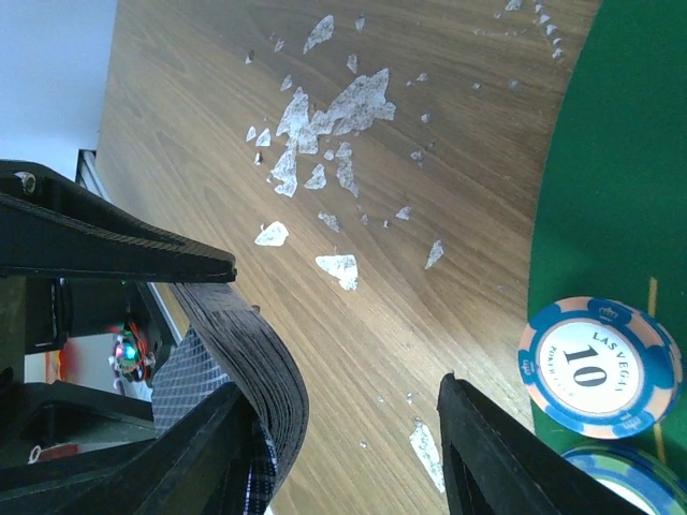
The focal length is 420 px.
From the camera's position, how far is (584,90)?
13.3 centimetres

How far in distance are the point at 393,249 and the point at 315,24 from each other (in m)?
0.139

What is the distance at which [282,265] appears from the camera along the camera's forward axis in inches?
10.18

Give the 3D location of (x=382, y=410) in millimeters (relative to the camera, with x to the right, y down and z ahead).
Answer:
(18, 72, 201)

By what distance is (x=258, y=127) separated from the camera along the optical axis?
0.911ft

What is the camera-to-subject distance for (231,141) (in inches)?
11.94

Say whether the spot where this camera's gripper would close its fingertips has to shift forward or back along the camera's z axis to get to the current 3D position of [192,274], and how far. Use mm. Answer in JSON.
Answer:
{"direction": "forward", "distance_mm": 19}

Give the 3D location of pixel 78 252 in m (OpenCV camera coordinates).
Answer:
(-0.064, -0.002, 0.100)

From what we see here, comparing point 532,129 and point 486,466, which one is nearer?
point 486,466

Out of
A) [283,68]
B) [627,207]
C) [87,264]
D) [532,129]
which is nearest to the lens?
[87,264]

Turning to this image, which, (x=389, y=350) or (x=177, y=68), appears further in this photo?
(x=177, y=68)

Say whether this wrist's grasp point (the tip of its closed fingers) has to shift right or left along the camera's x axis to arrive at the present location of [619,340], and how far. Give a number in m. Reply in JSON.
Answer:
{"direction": "right", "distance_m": 0.074}

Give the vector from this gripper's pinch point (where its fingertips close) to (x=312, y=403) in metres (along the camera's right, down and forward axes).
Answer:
(-0.019, 0.050, 0.144)

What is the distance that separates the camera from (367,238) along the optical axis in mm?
207

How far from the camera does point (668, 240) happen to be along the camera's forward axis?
118mm

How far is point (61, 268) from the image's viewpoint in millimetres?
98

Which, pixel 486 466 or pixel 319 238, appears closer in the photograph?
pixel 486 466

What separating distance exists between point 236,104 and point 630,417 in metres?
0.286

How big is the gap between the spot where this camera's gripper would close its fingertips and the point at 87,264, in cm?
7.0

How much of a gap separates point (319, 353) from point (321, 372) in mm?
11

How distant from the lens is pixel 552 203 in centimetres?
14.1

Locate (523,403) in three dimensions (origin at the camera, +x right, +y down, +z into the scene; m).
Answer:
(0.065, 0.052, 0.151)

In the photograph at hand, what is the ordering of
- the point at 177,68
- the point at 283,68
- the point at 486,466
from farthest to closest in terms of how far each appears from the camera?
the point at 177,68 → the point at 283,68 → the point at 486,466

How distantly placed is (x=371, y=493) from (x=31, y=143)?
0.629m

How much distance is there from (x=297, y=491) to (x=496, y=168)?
216mm

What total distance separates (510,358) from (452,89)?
0.357 feet

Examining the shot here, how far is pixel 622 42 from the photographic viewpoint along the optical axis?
0.126 metres
